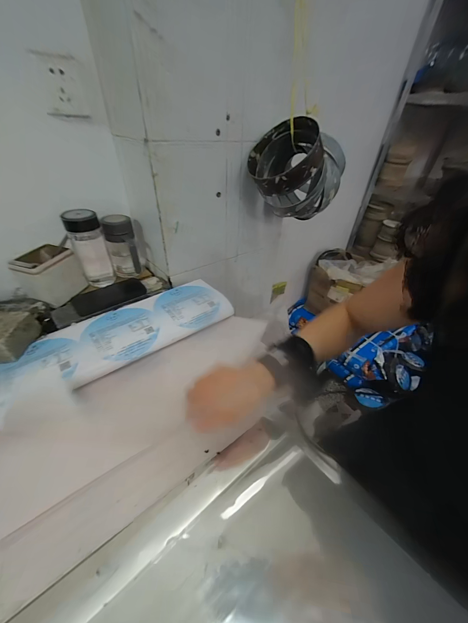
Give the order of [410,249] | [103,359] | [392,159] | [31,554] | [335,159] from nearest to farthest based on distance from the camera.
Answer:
[410,249] → [31,554] → [103,359] → [335,159] → [392,159]

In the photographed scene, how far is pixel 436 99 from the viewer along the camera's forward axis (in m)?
1.13

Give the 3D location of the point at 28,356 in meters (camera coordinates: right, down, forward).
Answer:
(-0.387, 0.093, 0.461)

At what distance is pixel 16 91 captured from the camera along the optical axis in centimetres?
53.6

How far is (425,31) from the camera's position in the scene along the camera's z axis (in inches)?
44.14

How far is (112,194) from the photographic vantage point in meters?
0.67

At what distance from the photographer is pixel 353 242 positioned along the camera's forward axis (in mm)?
1628

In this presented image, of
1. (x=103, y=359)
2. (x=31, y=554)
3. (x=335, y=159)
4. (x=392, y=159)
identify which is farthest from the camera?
(x=392, y=159)

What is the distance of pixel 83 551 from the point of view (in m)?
0.27

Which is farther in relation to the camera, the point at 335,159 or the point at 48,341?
the point at 335,159

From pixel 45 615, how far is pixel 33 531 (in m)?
0.08

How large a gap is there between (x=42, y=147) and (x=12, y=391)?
1.726 ft

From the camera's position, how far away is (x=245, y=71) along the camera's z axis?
721 millimetres

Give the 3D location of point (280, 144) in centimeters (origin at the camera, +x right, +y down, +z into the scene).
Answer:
(12.3, -41.4, 65.4)

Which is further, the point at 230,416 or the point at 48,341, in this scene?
the point at 48,341

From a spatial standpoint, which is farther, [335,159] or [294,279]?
[294,279]

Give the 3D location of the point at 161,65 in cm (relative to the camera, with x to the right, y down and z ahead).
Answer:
(-12.4, -42.5, 47.3)

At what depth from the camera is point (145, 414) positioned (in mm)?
406

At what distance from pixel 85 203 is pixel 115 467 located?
0.64m

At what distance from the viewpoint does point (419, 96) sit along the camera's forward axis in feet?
3.82

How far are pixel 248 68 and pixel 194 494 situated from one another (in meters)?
0.98

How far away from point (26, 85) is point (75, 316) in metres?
0.46

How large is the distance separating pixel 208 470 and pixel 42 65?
781mm
